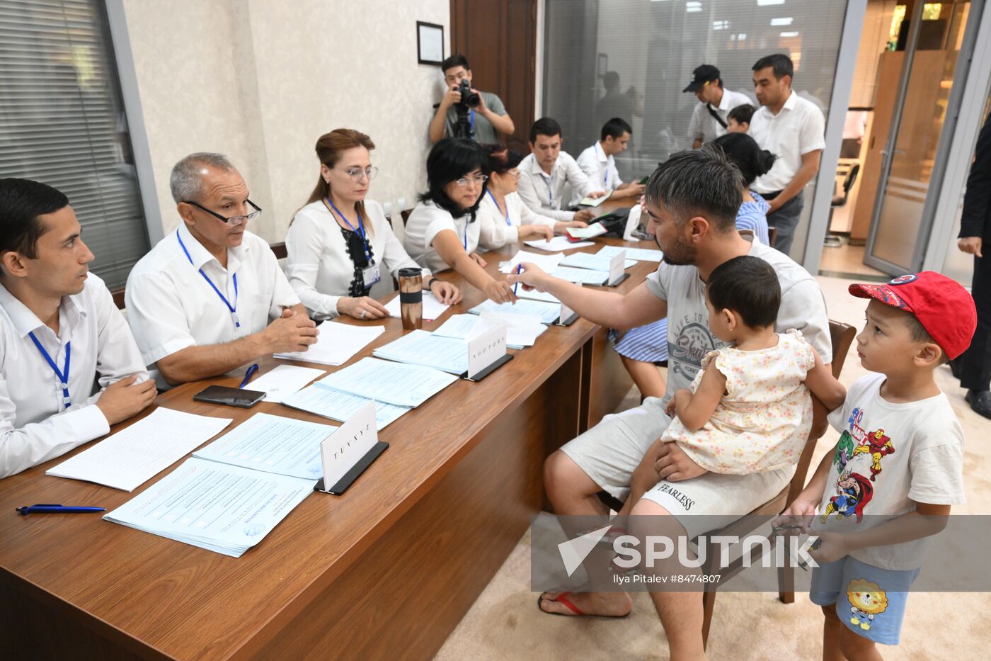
The man wearing eyeglasses located at (x=212, y=284) is roughly forty-two centimetres across.
Between the name plate on table located at (x=350, y=450) and the sandal on floor located at (x=574, y=608), the one lying at greater depth is the sandal on floor.
Of the blue lanyard located at (x=215, y=287) and the red baseball cap located at (x=929, y=307), the one nearer the lens is the red baseball cap.
